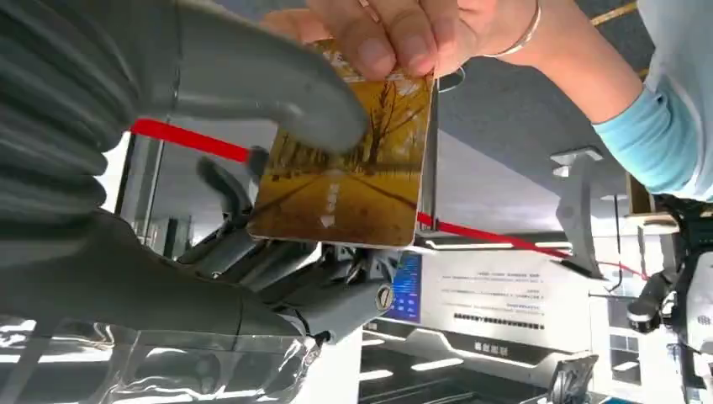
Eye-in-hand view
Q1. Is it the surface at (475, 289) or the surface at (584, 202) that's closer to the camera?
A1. The surface at (584, 202) is in front.

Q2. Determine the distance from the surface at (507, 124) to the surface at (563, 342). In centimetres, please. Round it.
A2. About 505 cm apart.

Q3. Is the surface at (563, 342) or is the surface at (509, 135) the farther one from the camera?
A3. The surface at (563, 342) lies farther out.

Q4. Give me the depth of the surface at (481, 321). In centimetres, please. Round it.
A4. Approximately 714 cm.

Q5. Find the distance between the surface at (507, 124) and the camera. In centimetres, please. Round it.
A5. About 261 cm.

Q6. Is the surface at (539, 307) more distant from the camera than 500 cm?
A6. yes

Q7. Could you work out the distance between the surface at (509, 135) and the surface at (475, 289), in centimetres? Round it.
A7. roughly 523 cm

